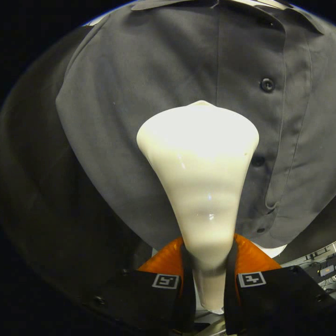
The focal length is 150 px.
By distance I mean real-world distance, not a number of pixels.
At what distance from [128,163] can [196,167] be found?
3.65 inches

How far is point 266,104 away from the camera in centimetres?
11.1

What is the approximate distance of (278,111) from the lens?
11.1cm

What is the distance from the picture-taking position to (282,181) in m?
0.164

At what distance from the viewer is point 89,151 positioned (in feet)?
0.528

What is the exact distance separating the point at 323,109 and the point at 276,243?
35.4 cm

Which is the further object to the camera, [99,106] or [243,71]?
[99,106]

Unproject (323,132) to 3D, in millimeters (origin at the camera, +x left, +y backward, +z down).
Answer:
(-191, -113, -58)

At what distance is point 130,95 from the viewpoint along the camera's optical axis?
0.418ft

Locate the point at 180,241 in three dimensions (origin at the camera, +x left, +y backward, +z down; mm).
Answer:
(-8, -121, 74)

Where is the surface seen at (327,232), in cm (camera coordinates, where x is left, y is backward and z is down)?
(-42.2, -20.7, 21.4)

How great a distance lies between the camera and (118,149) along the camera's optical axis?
163 mm

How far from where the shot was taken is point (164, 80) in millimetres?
117

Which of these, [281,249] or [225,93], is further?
[281,249]

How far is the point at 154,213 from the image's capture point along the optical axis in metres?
0.213

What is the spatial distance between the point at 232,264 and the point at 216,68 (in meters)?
0.177

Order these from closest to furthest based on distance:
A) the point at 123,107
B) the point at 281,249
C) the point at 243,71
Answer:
the point at 243,71, the point at 123,107, the point at 281,249

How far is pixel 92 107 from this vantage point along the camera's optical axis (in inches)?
5.34

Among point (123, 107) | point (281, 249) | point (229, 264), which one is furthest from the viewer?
point (281, 249)

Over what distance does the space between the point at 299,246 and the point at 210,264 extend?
0.548 meters

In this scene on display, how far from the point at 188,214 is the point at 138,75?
0.474 feet

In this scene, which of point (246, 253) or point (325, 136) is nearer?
point (246, 253)
